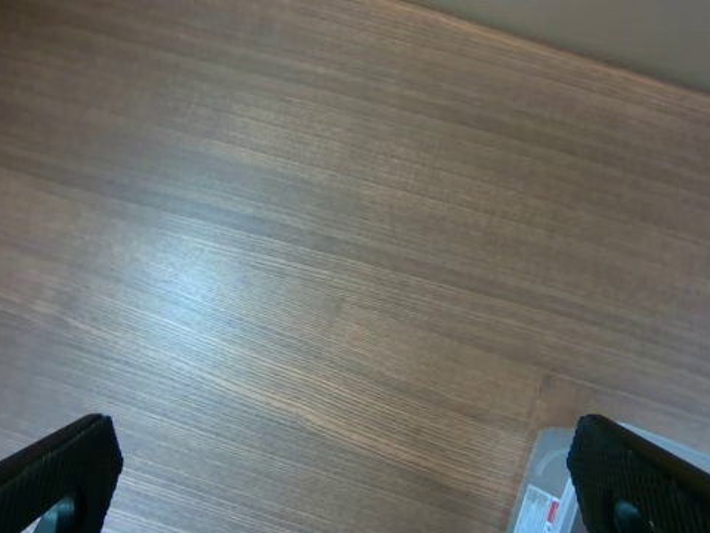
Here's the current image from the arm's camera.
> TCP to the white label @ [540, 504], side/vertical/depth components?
It needs 139 millimetres to the right, 231 millimetres down and 163 millimetres forward.
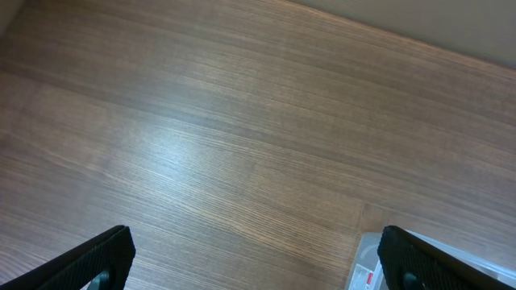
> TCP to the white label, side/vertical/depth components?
It needs 139 millimetres to the right, 231 millimetres down and 163 millimetres forward.
